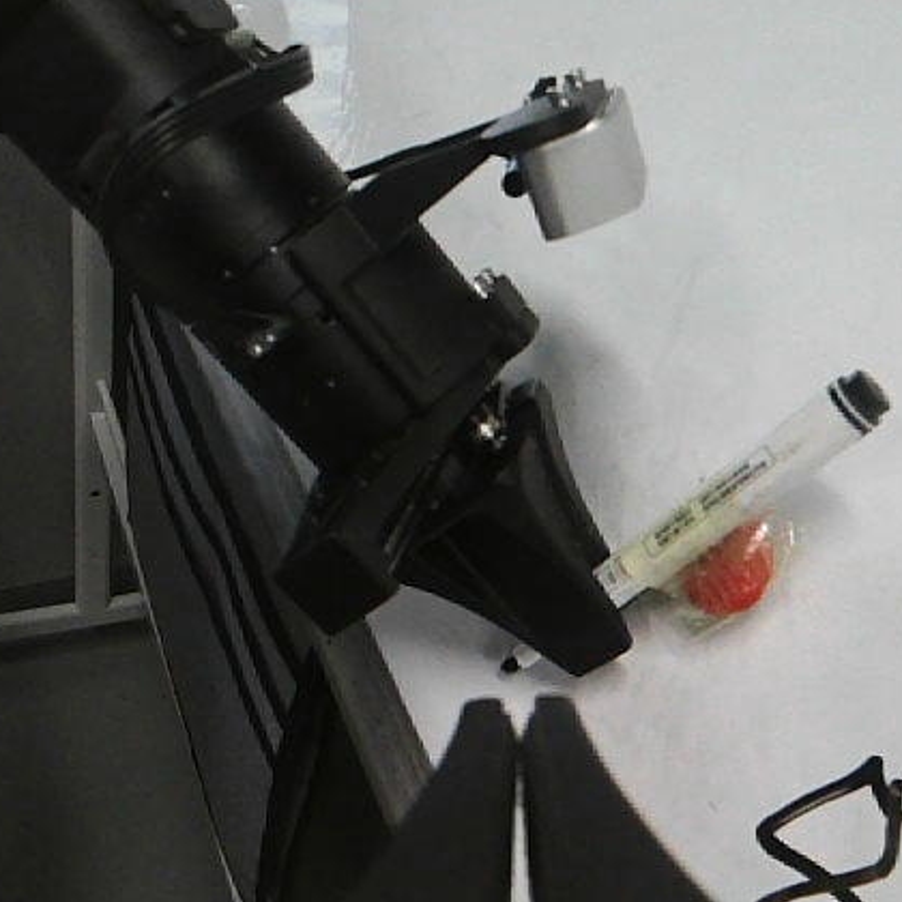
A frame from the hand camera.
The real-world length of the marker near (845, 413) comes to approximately 3.6 inches.
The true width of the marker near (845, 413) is 0.6 inches.
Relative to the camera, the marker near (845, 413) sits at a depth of 10.5 inches.
